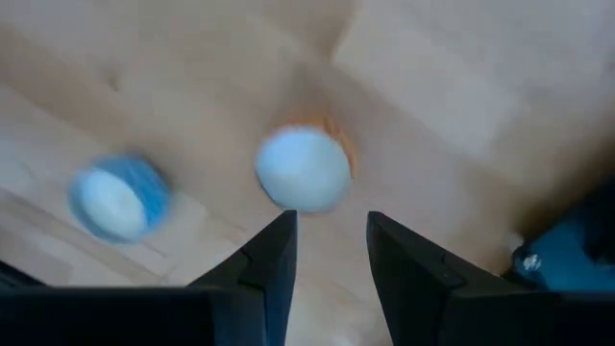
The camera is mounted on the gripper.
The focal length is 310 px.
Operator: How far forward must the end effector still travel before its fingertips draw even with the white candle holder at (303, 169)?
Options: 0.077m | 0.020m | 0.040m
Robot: 0.077m
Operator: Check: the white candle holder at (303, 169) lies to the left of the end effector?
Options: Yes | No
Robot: Yes
